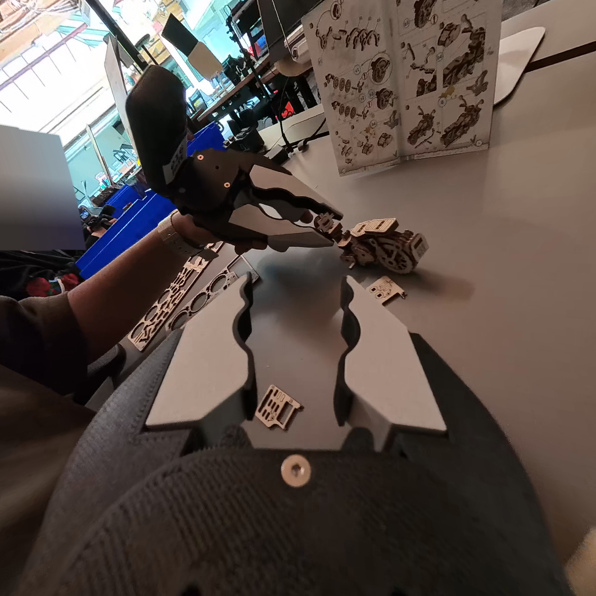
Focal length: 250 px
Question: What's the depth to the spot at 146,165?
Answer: 20.9 centimetres.

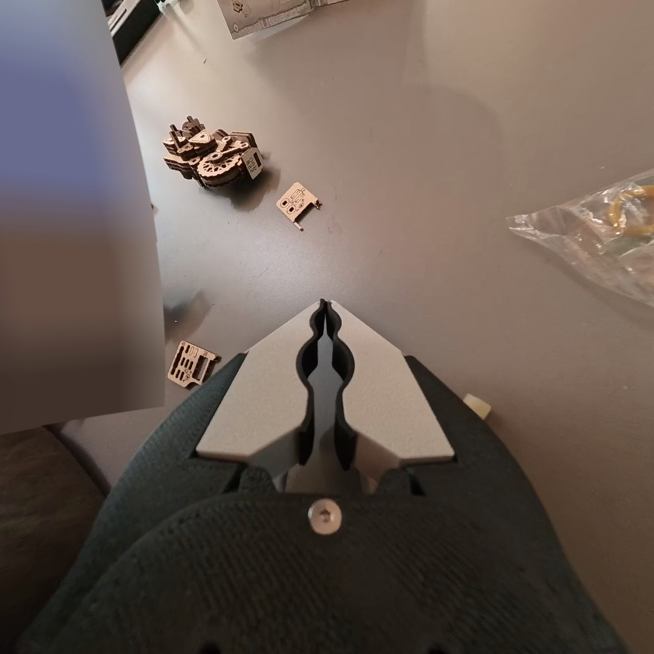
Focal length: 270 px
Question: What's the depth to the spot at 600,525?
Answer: 9.4 centimetres.

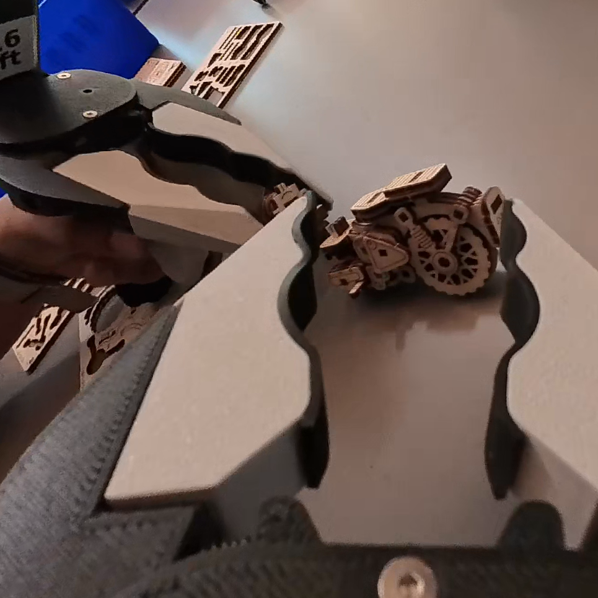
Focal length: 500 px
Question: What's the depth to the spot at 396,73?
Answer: 28.4 centimetres.

